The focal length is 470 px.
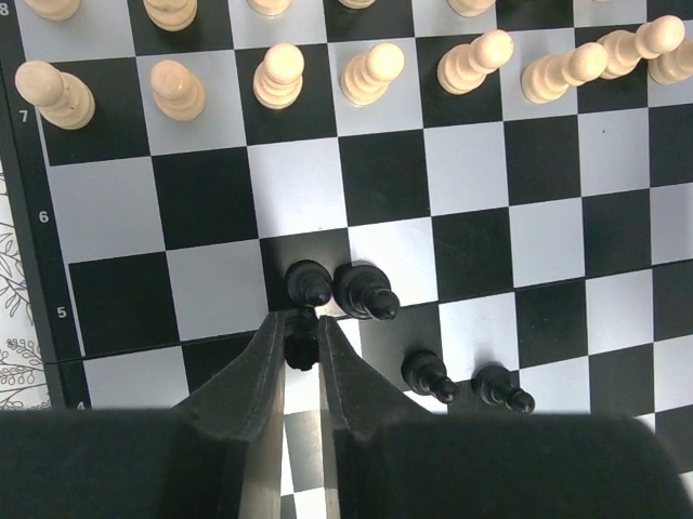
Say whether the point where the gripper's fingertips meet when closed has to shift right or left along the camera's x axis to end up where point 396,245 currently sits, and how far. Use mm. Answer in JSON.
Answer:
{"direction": "right", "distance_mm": 31}

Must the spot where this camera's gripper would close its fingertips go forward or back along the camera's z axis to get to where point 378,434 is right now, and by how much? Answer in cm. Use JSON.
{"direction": "back", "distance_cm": 10.9}

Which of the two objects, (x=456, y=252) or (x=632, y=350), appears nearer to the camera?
(x=456, y=252)

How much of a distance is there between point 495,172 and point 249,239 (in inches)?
3.72

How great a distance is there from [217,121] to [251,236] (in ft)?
0.131

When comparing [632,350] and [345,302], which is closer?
[345,302]

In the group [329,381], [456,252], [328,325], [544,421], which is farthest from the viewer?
[456,252]

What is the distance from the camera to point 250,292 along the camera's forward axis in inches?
6.33

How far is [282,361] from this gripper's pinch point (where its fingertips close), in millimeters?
45

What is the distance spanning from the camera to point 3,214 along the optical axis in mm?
153

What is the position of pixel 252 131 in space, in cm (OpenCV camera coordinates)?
(-3.2, -4.3, 15.6)

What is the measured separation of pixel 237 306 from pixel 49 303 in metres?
0.062

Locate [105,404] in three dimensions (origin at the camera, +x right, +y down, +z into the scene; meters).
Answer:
(-0.083, 0.050, 0.153)

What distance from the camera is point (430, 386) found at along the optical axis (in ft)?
0.559

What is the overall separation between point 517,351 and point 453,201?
0.066m

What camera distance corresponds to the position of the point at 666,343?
207 mm

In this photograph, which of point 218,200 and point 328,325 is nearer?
point 328,325

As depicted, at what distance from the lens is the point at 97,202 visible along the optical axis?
5.74 inches

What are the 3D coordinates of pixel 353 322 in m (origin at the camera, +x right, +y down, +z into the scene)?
(0.002, 0.023, 0.170)

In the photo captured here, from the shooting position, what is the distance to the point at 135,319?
0.500 feet

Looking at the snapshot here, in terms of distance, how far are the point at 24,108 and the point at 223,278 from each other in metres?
0.082

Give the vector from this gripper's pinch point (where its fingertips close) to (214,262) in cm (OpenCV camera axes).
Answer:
(-3.2, -1.9, 0.8)

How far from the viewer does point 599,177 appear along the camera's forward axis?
19.0 centimetres

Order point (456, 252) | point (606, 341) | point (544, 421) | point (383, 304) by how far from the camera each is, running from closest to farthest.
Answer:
point (544, 421) < point (383, 304) < point (456, 252) < point (606, 341)

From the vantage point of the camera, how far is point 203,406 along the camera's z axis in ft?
0.242

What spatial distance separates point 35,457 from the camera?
30 mm

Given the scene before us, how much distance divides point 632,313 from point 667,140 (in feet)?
0.234
